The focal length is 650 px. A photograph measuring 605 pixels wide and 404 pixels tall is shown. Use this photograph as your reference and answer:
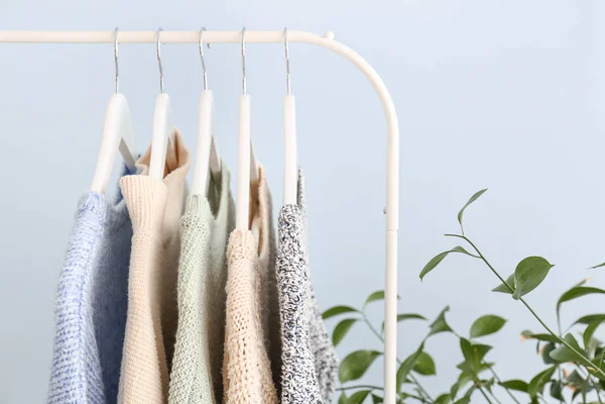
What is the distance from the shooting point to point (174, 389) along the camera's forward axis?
0.56m

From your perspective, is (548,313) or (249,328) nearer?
(249,328)

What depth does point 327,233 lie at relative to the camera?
1.21 meters

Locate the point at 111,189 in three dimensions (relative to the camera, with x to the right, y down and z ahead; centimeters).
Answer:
(-36, -2, 122)

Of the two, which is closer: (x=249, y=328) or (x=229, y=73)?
(x=249, y=328)

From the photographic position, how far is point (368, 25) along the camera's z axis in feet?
3.77

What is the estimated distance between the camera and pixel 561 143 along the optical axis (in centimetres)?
119

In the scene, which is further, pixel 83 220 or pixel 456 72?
pixel 456 72

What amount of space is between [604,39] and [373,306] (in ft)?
2.10

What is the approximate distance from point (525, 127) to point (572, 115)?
3.4 inches

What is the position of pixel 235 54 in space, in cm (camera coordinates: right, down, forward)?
(-12, -26, 116)

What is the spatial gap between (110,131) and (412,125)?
64cm

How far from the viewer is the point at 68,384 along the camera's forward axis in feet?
1.80

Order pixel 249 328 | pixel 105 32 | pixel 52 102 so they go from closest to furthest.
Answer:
pixel 249 328 < pixel 105 32 < pixel 52 102

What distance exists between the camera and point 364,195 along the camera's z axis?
47.1 inches

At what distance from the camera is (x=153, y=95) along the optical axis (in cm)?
116

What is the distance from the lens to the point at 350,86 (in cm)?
117

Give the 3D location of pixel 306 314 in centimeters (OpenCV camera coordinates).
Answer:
(0, 11, 64)

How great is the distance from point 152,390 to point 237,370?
78mm

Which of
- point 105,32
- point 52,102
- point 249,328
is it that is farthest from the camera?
point 52,102

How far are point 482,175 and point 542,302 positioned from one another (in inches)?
10.7

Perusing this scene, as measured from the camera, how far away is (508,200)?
47.4 inches

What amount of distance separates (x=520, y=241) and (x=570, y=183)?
0.14 meters
